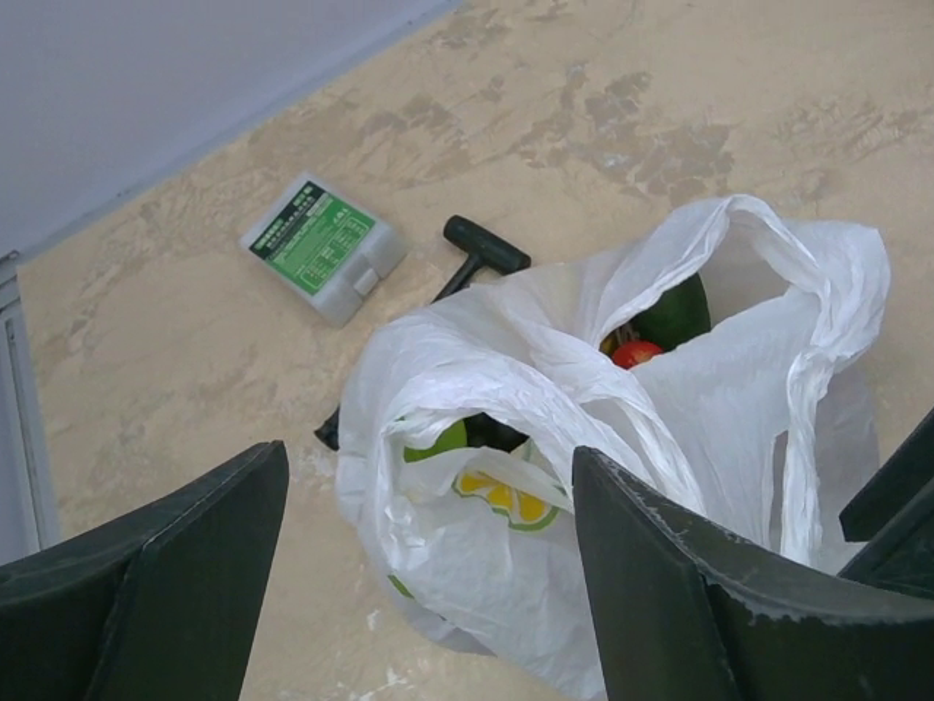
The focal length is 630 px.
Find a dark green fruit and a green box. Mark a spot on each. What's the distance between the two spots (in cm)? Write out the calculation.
Dark green fruit: at (683, 310), depth ≈ 38.6 cm
Green box: at (320, 246), depth ≈ 48.5 cm
Difference across the image ≈ 25.3 cm
Depth difference = 48.5 - 38.6 = 9.9 cm
Straight-line distance = √(difference across the image² + depth difference²) = √(25.3² + 9.9²) = 27.2 cm
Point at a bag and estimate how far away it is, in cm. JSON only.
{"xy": [650, 440], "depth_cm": 23.7}
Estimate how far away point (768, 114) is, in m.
0.480
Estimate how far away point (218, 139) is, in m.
0.618
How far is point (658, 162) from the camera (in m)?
0.488
